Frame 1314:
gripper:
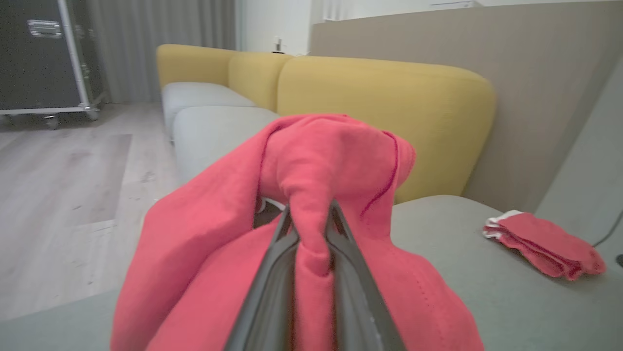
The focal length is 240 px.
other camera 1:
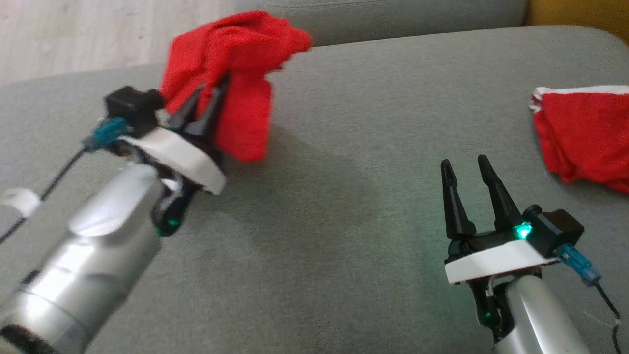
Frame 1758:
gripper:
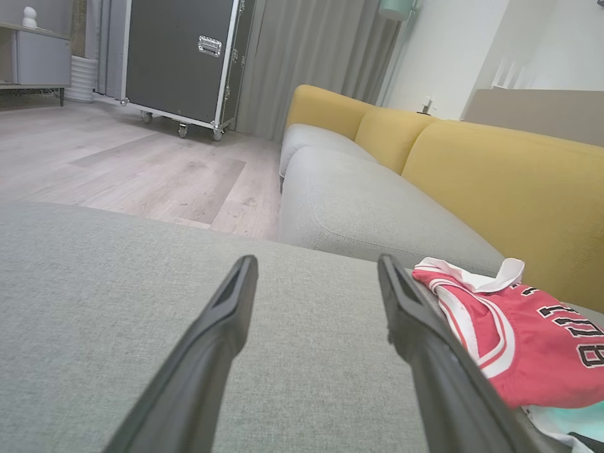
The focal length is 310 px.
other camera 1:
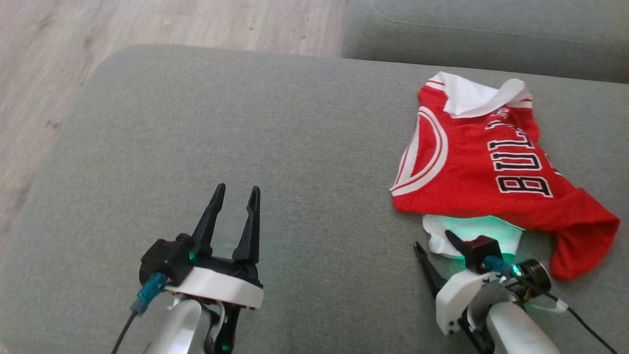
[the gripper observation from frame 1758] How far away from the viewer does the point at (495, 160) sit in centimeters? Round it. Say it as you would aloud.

ninety-eight centimetres

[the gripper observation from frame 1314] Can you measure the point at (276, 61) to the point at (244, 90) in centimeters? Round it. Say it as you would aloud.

fifty-seven centimetres

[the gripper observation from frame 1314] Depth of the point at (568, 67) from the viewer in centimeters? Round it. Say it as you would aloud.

sixty centimetres

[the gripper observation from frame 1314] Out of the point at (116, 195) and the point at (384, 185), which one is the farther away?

the point at (116, 195)

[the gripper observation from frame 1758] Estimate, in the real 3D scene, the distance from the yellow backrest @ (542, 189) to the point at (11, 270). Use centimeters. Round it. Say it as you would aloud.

one hundred three centimetres

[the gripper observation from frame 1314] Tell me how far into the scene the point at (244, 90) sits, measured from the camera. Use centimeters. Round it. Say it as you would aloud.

one hundred ninety-seven centimetres

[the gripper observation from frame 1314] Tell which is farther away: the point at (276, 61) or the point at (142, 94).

the point at (142, 94)

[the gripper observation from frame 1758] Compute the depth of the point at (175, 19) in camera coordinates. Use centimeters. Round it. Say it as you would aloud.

two hundred eighteen centimetres

